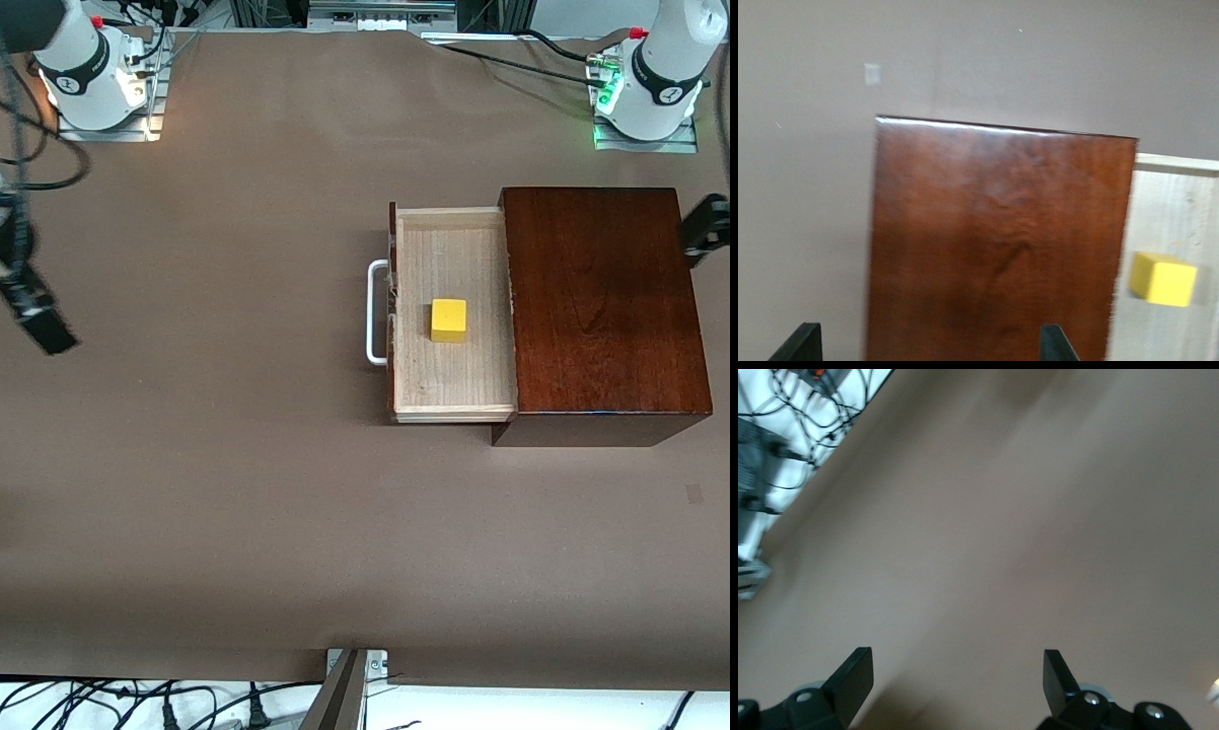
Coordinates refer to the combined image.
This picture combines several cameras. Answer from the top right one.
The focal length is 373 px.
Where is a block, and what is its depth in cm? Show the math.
Position in the image: (1162, 278)
Endpoints: (1157, 304), (1167, 255)
Size in pixels = √((1167 − 1157)² + (304 − 255)²) = 50 px
Actual size ≈ 5.9 cm
Distance from the camera = focal length × actual size ÷ size in pixels = 373 × 5.9 ÷ 50 = 44.0 cm
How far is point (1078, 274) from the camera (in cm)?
37.5
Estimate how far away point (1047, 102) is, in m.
0.561
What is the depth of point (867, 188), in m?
0.581
